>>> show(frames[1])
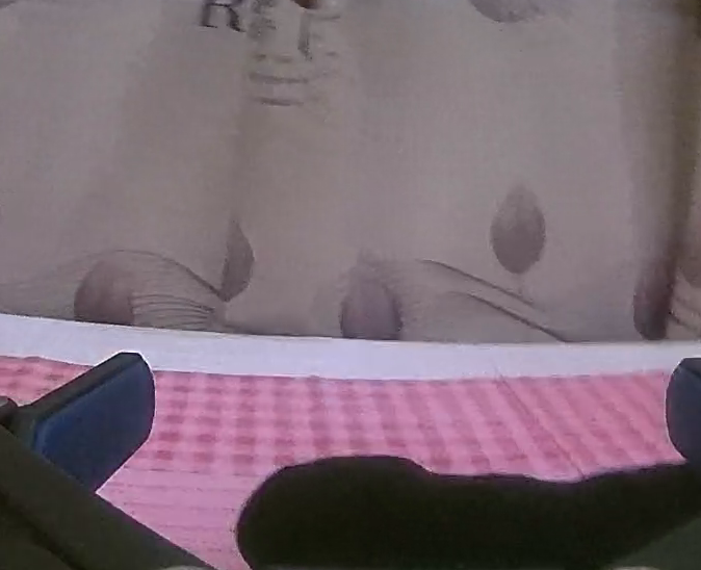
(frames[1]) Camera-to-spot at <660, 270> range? 28.7 inches
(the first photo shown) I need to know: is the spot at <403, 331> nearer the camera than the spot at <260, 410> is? nope
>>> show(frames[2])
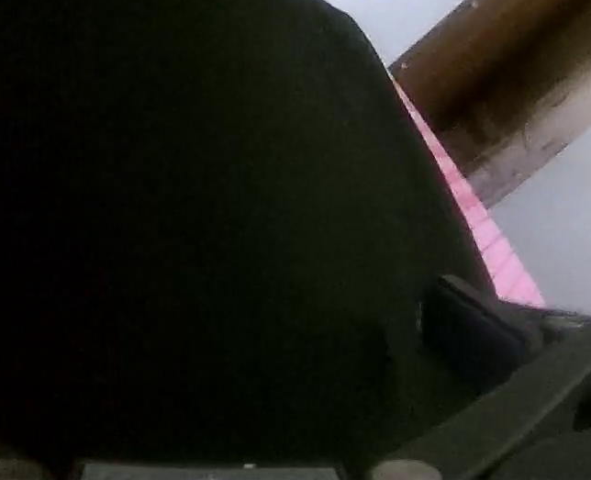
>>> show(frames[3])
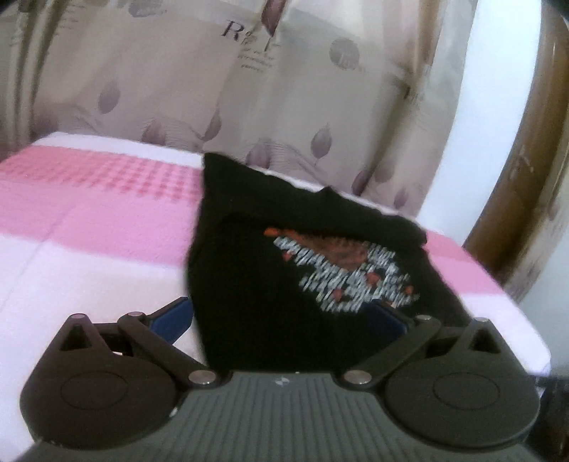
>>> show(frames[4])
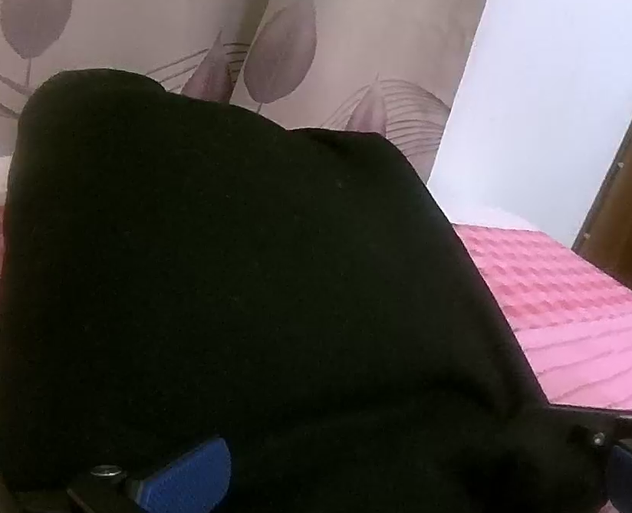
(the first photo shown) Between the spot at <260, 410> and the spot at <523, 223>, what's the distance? 12.4 inches
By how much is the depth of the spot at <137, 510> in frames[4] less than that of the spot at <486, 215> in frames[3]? 31.6 inches
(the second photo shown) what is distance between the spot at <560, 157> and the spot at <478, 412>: 64.3 inches
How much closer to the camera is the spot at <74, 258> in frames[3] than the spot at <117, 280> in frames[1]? 20.0 inches
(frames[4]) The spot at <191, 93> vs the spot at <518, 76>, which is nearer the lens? the spot at <191, 93>
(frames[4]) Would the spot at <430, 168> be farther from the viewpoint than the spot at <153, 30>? yep
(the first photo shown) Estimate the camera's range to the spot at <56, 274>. 27.5 inches
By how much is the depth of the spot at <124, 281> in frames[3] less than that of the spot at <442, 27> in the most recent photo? 11.9 inches
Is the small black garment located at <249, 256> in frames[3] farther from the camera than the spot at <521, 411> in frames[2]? yep
